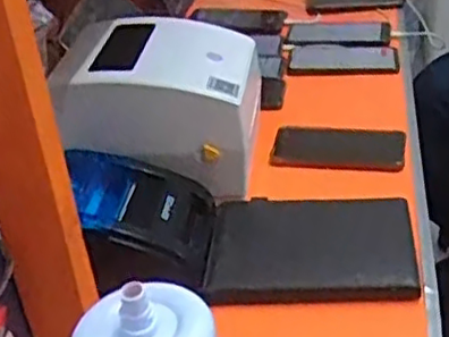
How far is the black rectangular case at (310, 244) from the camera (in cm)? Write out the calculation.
Endpoints: (209, 253), (414, 247)
Actual span ≈ 21.0 cm
Span in the image = √((414 - 209)² + (253 - 247)²) = 205 px
Focal length ≈ 750 px
Distance from the camera = focal length × actual span / span in the image = 750 × 21.0 / 205 = 76.8 cm
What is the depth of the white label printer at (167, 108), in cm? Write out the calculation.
Endpoints: (48, 88), (261, 88)
Actual span ≈ 24.7 cm
Span in the image = 261 - 48 = 213 px
Distance from the camera = focal length × actual span / span in the image = 750 × 24.7 / 213 = 87.0 cm
